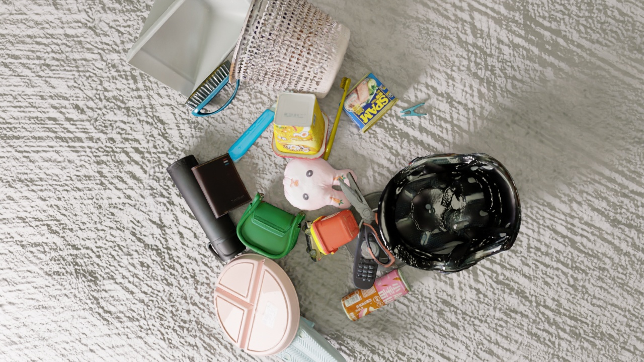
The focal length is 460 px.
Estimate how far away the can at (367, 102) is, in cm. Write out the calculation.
Opposite edges: (350, 118), (384, 85)
Real size across the view: about 10.0 cm
Size in the image = sqrt((384 - 350)^2 + (118 - 85)^2) = 47 px
Distance = focal length * real size / size in the image = 460 * 10.0 / 47 = 97.9 cm
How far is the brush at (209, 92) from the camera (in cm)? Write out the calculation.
Opposite edges: (187, 106), (230, 63)
Real size across the view: about 13.4 cm
Size in the image = sqrt((230 - 187)^2 + (106 - 63)^2) = 61 px
Distance = focal length * real size / size in the image = 460 * 13.4 / 61 = 101.0 cm
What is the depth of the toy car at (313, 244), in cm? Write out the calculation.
Opposite edges: (304, 221), (319, 260)
Real size across the view: about 9.2 cm
Size in the image = sqrt((319 - 304)^2 + (260 - 221)^2) = 42 px
Distance = focal length * real size / size in the image = 460 * 9.2 / 42 = 100.8 cm
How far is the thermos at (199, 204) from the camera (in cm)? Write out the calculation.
Opposite edges: (180, 158), (233, 257)
Real size across the view: about 25.1 cm
Size in the image = sqrt((233 - 180)^2 + (257 - 158)^2) = 112 px
Distance = focal length * real size / size in the image = 460 * 25.1 / 112 = 103.1 cm
